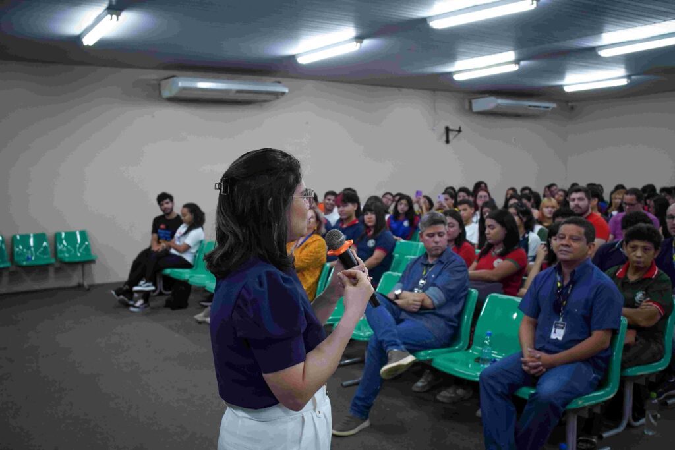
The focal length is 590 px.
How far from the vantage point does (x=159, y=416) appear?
142 inches

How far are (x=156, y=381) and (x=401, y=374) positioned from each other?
179 cm

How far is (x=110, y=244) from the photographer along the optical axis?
8383 mm

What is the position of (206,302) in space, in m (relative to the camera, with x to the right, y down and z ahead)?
(-1.42, 0.85, 6.37)

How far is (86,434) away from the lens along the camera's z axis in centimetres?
337

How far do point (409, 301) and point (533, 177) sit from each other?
402 inches

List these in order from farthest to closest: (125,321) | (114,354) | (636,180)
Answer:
(636,180), (125,321), (114,354)

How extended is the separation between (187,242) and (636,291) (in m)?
4.92

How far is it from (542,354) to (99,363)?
346cm

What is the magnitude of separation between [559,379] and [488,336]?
0.75 meters

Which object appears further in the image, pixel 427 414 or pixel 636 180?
pixel 636 180

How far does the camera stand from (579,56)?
7840mm

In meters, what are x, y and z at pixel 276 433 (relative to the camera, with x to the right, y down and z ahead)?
(-0.14, 0.47, 1.33)

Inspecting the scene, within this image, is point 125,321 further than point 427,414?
Yes

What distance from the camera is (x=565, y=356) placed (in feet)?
9.23

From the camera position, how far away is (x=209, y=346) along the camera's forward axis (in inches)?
203

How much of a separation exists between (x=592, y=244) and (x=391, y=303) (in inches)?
52.4

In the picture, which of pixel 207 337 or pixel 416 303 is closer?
pixel 416 303

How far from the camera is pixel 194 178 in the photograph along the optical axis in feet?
29.2

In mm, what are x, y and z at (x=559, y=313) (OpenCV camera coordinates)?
(1124, 446, 2957)

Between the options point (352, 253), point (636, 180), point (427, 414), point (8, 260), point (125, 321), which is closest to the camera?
point (352, 253)

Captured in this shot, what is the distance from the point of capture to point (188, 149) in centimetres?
881

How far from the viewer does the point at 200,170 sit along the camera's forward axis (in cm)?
893
